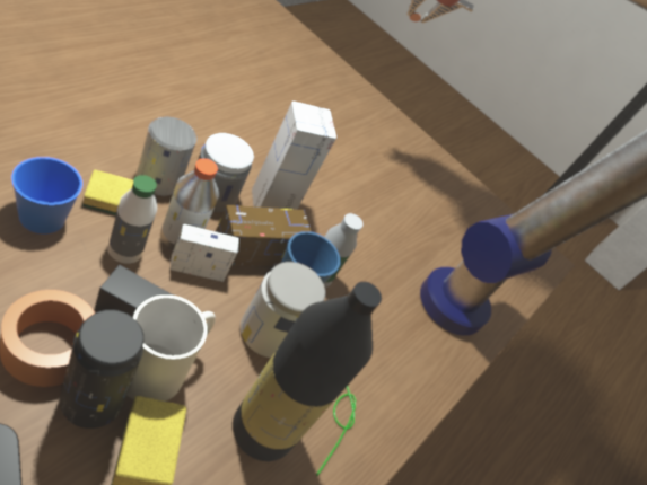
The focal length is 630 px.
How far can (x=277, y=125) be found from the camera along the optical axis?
1.262m

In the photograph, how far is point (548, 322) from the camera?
86.87 inches

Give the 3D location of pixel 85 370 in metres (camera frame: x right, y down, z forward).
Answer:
(-0.244, 0.131, 0.649)

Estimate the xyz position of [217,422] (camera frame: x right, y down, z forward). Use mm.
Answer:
(-136, 230, 811)

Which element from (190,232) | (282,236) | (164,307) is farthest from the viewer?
(282,236)

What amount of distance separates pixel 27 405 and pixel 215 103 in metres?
0.691

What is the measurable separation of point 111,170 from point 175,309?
340mm

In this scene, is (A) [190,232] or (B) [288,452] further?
(A) [190,232]

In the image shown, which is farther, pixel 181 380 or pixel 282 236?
pixel 282 236

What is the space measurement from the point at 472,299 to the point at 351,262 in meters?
0.212

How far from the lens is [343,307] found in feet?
2.069

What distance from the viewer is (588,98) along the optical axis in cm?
270.5

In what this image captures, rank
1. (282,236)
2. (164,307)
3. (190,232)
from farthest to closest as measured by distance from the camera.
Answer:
(282,236), (190,232), (164,307)

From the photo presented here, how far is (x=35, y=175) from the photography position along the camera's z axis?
2.890ft

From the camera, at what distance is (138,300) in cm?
81.6

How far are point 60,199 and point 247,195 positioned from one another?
12.32 inches

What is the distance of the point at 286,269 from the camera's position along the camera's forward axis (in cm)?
85.8

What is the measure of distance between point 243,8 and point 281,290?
929mm

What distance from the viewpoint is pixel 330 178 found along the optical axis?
122.1cm

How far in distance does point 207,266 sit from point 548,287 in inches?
28.12

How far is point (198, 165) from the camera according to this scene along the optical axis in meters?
0.869

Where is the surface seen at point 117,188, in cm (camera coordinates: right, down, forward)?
(-31.3, -8.2, 95.8)
